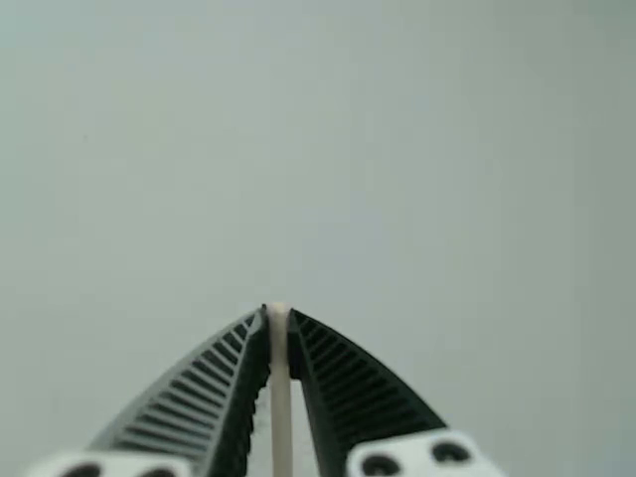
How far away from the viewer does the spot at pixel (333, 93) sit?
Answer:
The camera is 0.419 m from the spot at pixel (333, 93).
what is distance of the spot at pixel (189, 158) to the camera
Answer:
Approximately 0.390 m.
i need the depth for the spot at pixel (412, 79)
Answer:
The spot at pixel (412, 79) sits about 0.437 m away.
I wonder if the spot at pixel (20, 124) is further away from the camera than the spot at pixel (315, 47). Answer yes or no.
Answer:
No
